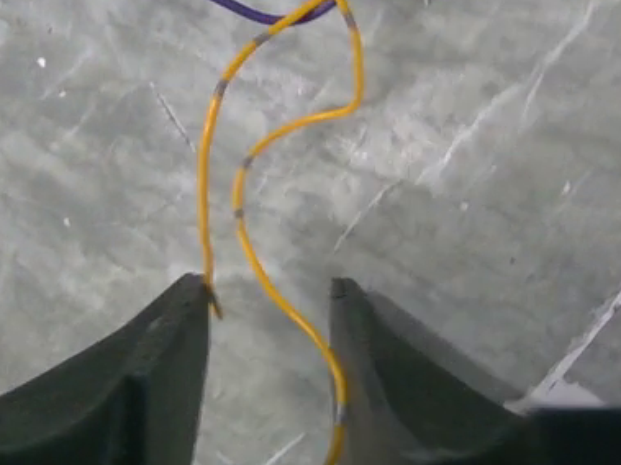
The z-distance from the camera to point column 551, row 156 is 5.2 in.
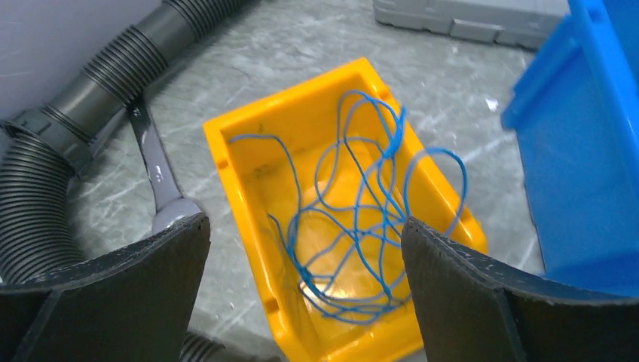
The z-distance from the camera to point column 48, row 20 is 10.8 in.
